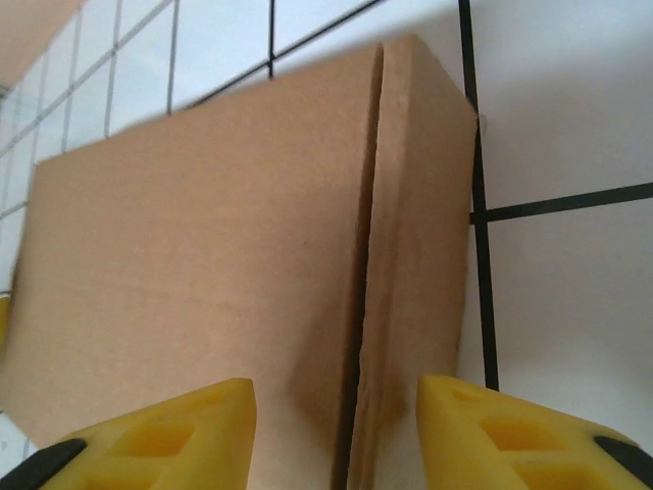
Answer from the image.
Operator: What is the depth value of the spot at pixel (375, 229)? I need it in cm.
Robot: The spot at pixel (375, 229) has a depth from the camera of 9.5 centimetres.
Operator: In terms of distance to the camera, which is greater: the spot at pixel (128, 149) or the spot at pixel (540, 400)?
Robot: Seen from the camera, of the spot at pixel (128, 149) and the spot at pixel (540, 400) the further one is the spot at pixel (128, 149).
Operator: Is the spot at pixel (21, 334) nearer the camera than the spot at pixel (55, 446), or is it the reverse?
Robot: When the spot at pixel (21, 334) and the spot at pixel (55, 446) are compared by distance to the camera, the closer is the spot at pixel (55, 446).
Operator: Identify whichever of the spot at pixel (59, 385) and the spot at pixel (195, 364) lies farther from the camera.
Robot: Looking at the spot at pixel (59, 385) and the spot at pixel (195, 364), the one further back is the spot at pixel (59, 385).
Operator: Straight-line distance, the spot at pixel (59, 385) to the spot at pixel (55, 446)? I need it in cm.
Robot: The spot at pixel (59, 385) and the spot at pixel (55, 446) are 15.8 centimetres apart.
